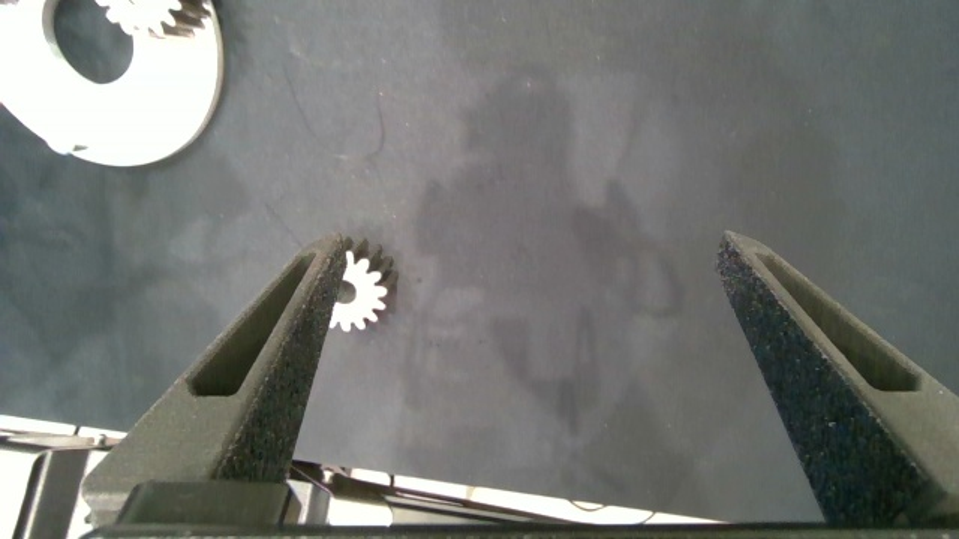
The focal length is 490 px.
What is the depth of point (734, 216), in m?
0.286
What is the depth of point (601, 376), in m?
0.326
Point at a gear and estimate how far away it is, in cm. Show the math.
Position in the image: (367, 276)
Edges: (357, 326), (374, 249)
Apparent size = sqrt((374 - 357)^2 + (326 - 249)^2) = 79 px
Physical size ≈ 4.7 cm
Distance = focal length * physical size / apparent size = 490 * 4.7 / 79 = 29.2 cm
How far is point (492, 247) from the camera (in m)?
0.300
